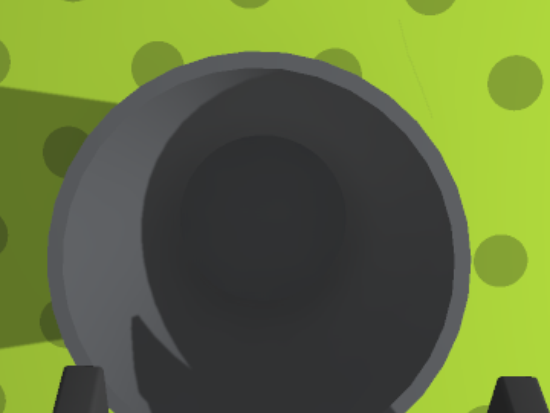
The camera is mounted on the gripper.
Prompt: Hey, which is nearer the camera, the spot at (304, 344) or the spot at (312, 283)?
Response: the spot at (304, 344)

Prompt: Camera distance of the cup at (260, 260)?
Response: 241 mm

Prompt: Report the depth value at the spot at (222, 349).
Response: 200 mm

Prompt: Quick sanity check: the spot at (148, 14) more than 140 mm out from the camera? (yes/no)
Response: yes

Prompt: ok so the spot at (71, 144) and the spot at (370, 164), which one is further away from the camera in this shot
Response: the spot at (71, 144)

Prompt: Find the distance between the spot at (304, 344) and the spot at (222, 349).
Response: 21 mm

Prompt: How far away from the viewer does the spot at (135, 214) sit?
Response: 193 mm

